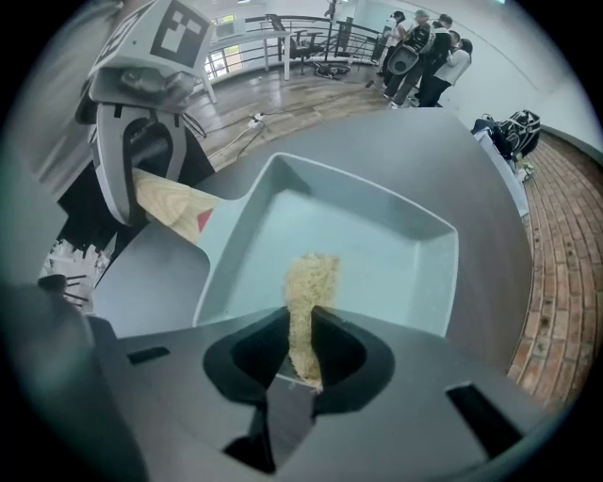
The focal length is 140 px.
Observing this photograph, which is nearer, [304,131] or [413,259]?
[413,259]

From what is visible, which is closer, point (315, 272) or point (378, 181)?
point (315, 272)

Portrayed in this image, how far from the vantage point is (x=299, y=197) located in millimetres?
146

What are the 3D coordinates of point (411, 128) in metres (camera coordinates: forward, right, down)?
(0.199, 0.222, -0.219)

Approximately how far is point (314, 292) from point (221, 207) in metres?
0.097

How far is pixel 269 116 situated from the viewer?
1.221 meters

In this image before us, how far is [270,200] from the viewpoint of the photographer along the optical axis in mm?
143

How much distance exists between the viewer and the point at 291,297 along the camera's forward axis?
0.347ft

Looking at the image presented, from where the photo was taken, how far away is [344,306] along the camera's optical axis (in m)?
0.119

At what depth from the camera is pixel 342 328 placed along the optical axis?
69mm

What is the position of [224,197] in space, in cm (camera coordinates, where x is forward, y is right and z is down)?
(14.8, -8.6, -4.6)

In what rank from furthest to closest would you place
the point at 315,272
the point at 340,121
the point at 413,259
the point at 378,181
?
the point at 340,121 > the point at 378,181 > the point at 413,259 > the point at 315,272

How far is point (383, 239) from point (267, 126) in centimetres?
156.6

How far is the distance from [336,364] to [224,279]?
102 mm

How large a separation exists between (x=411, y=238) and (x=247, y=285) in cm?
17.5

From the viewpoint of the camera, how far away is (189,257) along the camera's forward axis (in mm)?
131

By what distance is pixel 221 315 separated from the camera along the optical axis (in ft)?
0.362

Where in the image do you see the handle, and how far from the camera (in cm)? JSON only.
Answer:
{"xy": [170, 205], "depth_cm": 9.3}

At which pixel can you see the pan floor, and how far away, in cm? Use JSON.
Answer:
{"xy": [368, 239], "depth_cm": 13.6}
